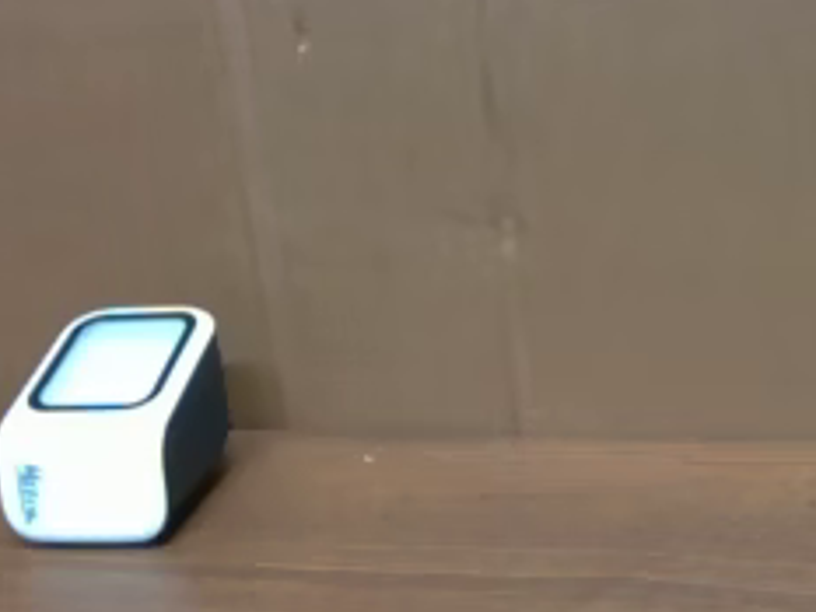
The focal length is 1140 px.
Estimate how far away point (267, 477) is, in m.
0.635
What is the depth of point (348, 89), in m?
0.600
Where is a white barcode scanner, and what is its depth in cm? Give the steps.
Location: (110, 428)
Endpoints: (1, 426), (225, 426)
Size in the image = 225 - 1 = 224 px
Actual size: about 11.1 cm
Depth = focal length * actual size / size in the image = 1140 * 11.1 / 224 = 56.5 cm
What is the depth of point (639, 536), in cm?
53.7
